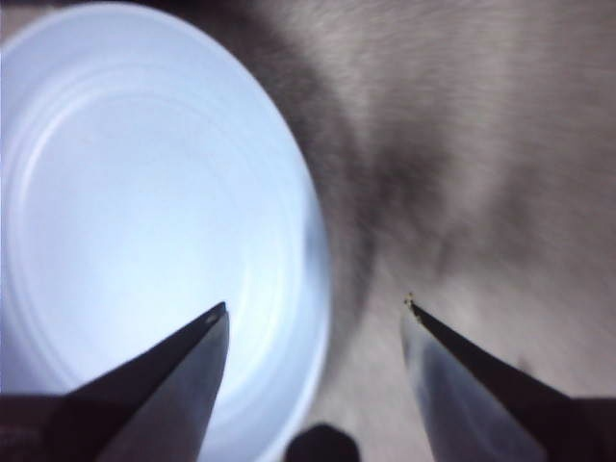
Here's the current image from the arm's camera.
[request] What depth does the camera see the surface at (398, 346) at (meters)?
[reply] I'd say 0.164m.
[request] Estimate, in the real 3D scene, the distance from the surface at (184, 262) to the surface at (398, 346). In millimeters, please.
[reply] That's roughly 98mm.
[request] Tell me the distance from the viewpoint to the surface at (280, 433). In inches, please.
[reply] Estimated at 6.4in.
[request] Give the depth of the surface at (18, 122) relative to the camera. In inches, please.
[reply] 8.4in.
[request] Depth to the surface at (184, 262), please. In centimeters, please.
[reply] It's about 19.2cm away.
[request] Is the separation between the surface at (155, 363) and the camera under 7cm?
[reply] no
